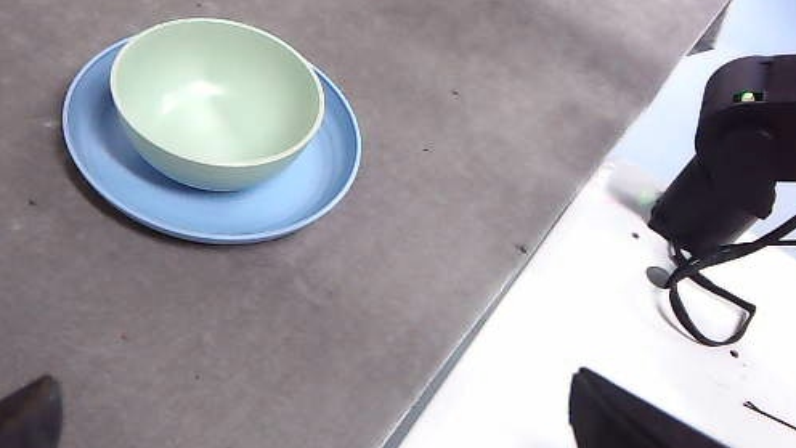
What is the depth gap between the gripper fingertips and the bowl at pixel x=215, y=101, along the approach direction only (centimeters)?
41.9 cm
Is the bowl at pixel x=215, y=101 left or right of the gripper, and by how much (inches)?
3.0 in left
